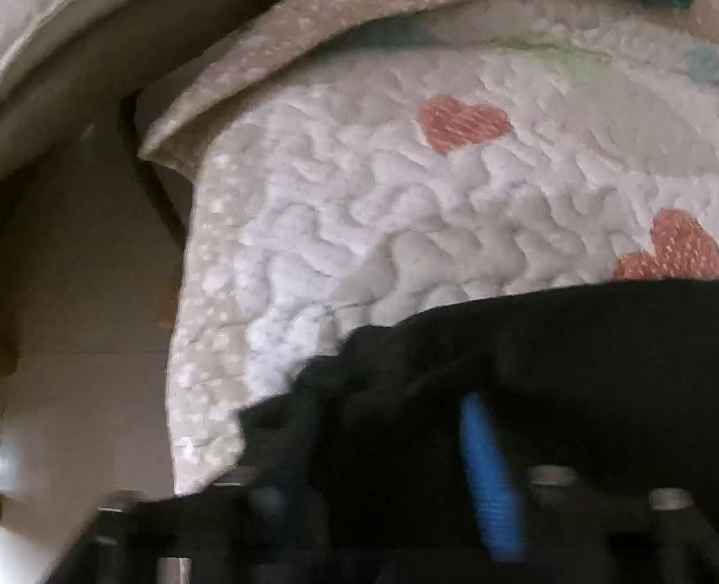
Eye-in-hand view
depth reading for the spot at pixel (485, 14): 0.21 metres
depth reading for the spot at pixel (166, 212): 0.41 metres
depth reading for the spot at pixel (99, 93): 0.19 metres
